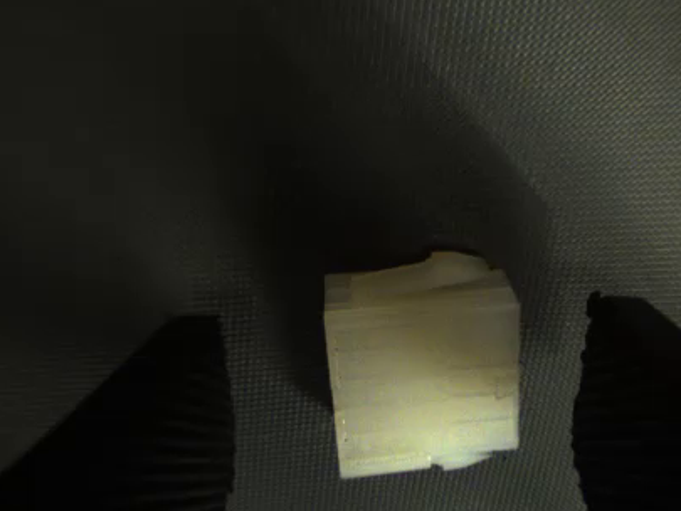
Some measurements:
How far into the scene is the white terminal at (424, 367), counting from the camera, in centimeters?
The camera is 12.8cm from the white terminal at (424, 367).
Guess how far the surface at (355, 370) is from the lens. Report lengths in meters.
Roughly 0.128m.
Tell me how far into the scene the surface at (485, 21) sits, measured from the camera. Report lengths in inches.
The depth is 5.2in.
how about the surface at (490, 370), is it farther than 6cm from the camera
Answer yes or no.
Yes
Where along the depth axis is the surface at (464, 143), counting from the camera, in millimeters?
139mm from the camera.
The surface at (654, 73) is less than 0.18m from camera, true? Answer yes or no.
Yes
